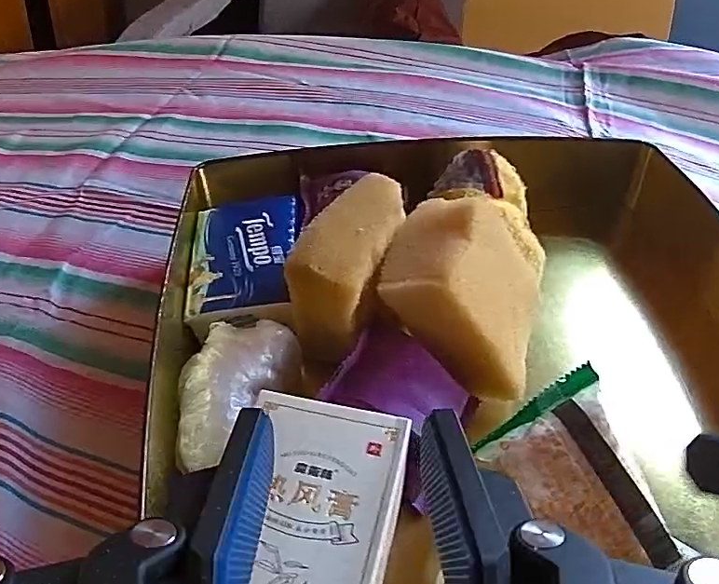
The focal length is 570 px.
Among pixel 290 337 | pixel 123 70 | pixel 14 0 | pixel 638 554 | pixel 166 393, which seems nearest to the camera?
pixel 638 554

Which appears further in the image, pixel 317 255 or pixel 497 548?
pixel 317 255

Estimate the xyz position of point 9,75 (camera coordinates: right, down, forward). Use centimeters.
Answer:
(-39.2, -23.9, 52.2)

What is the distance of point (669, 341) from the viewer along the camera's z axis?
0.889 feet

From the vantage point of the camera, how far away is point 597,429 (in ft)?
0.633

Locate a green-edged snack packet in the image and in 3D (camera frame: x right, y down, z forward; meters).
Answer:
[574, 480], at (0.075, 0.066, 0.184)

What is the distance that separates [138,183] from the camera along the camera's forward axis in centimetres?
36.5

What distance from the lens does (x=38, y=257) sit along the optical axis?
310 mm

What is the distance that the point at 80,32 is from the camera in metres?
1.107

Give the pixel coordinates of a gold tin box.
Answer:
(713, 256)

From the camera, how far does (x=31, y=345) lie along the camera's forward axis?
0.261m

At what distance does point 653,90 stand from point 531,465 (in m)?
0.437

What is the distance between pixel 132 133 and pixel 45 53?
290 millimetres

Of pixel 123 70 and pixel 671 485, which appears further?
pixel 123 70

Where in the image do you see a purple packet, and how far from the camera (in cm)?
[397,382], 20.2 cm

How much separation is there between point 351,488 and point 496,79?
1.396 feet

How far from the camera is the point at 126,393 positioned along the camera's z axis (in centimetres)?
24.5

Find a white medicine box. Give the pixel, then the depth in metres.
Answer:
(322,545), 0.145 metres

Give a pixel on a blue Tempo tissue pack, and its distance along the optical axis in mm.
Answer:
(248, 265), 259 mm

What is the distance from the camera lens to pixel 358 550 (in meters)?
0.145

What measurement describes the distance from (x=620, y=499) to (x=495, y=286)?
0.303 feet

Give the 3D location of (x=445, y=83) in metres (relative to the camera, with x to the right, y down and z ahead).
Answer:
(0.076, -0.181, 0.473)
